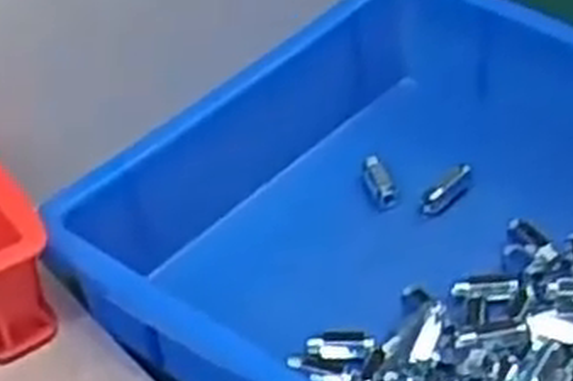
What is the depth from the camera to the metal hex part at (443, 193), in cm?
52.7
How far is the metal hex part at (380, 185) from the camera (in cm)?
53.2
